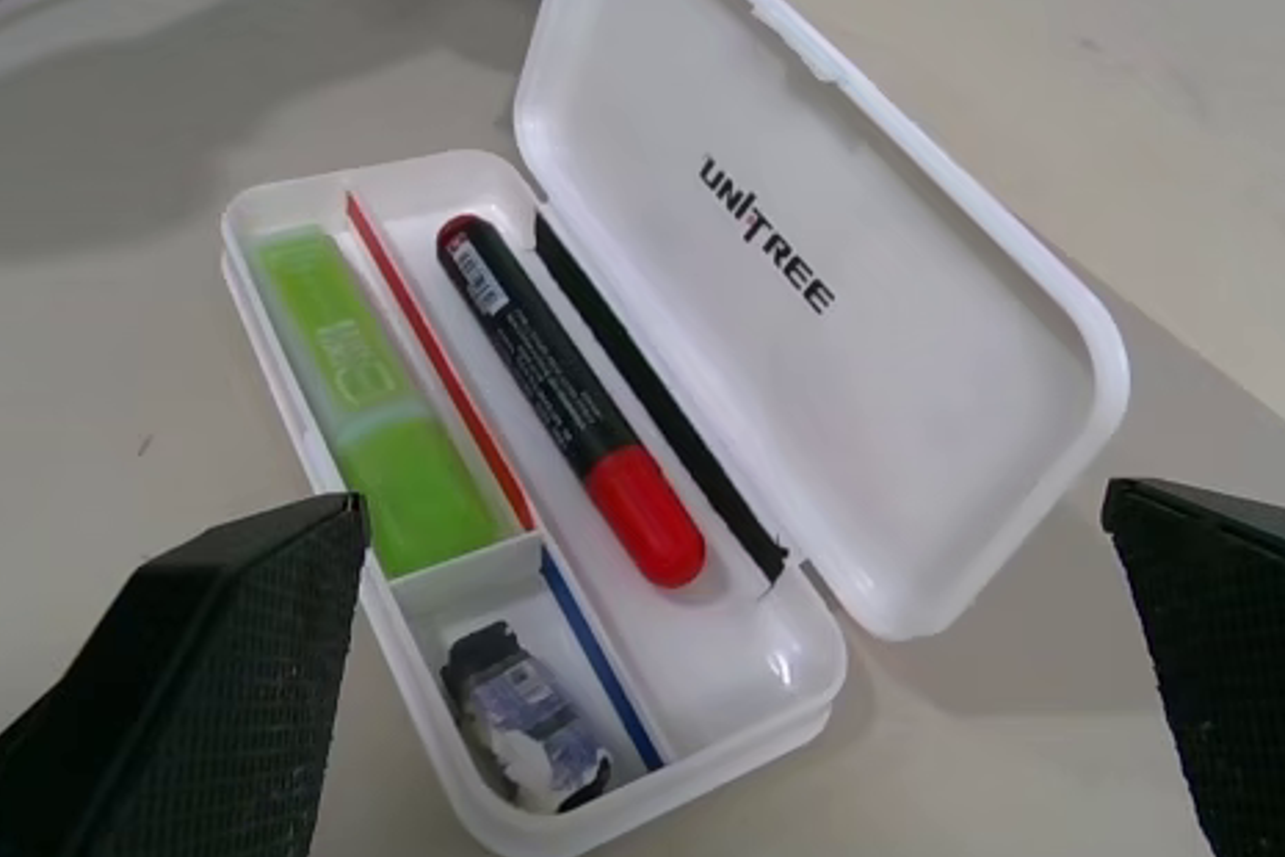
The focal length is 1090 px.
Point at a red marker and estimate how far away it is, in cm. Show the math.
Location: (617, 468)
Opposite edges: (542, 419), (598, 382)
Span in pixels = sqrt((598 - 542)**2 + (419 - 382)**2) = 67 px
Real span ~ 1.6 cm
Depth = focal length * real span / span in pixels = 1090 * 1.6 / 67 = 26.0 cm
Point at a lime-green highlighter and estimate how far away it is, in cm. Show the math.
Location: (396, 454)
Opposite edges: (315, 421), (407, 375)
Span in pixels = sqrt((407 - 315)**2 + (421 - 375)**2) = 103 px
Real span ~ 2.5 cm
Depth = focal length * real span / span in pixels = 1090 * 2.5 / 103 = 26.5 cm
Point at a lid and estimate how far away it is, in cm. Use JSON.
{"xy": [899, 377], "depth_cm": 22.4}
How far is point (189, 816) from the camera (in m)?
0.065
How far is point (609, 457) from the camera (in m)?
0.255
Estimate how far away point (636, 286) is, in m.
0.298
